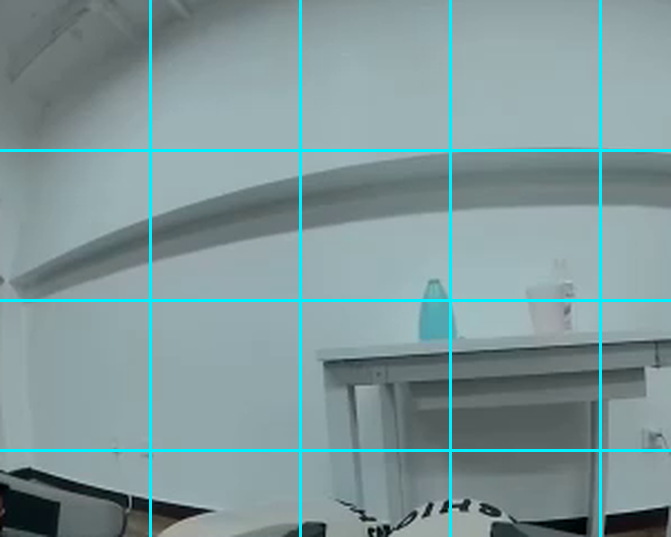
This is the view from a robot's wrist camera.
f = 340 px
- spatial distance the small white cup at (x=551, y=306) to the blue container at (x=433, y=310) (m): 0.24
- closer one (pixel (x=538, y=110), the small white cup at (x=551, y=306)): small white cup at (x=551, y=306)
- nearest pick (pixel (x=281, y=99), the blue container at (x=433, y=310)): blue container at (x=433, y=310)
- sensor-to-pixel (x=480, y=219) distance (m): 1.23
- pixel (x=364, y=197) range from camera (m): 1.43
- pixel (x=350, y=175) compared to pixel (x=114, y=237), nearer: pixel (x=350, y=175)
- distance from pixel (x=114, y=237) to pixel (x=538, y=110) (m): 2.12
